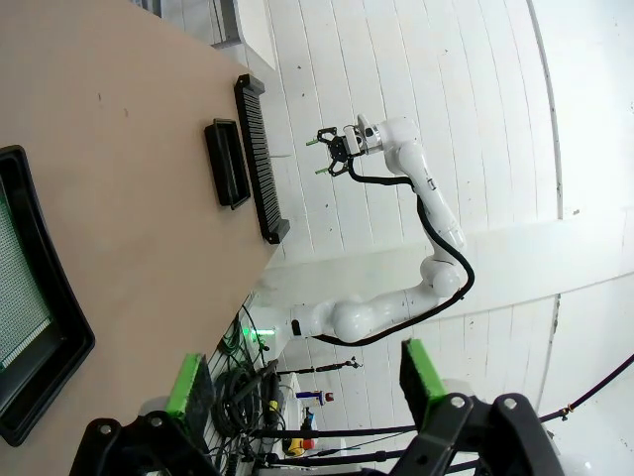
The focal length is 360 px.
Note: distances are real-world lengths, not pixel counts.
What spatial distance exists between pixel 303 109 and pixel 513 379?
8.113 ft

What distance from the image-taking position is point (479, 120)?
1868 mm

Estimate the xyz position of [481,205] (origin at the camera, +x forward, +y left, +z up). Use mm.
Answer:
(1995, -1002, 222)

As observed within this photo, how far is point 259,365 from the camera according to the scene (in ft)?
3.831

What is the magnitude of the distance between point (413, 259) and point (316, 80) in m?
1.216

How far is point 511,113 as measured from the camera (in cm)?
182.9

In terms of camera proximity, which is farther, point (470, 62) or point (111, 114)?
point (470, 62)

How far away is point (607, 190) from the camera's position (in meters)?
1.848

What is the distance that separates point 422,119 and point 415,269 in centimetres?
90.1

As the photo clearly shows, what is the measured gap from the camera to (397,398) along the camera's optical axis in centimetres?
249.3

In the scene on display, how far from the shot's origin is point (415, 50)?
1810 millimetres

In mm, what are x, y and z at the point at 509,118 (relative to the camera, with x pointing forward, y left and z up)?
(1840, -1162, 744)

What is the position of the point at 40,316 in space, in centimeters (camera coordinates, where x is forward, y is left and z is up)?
(24.1, 24.0, -6.5)

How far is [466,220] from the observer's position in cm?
203.1

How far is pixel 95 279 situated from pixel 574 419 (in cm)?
348.5

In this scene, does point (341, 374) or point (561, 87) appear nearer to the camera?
point (561, 87)

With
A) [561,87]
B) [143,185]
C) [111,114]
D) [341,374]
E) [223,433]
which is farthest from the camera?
[341,374]

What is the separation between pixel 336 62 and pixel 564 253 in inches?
74.89

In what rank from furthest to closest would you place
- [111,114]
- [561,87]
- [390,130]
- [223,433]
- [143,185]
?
[561,87] → [390,130] → [223,433] → [143,185] → [111,114]

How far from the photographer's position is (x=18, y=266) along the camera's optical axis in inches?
8.84

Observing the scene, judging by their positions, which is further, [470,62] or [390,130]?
[470,62]

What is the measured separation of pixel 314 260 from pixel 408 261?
0.584 meters

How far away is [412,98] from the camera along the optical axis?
6.216 ft
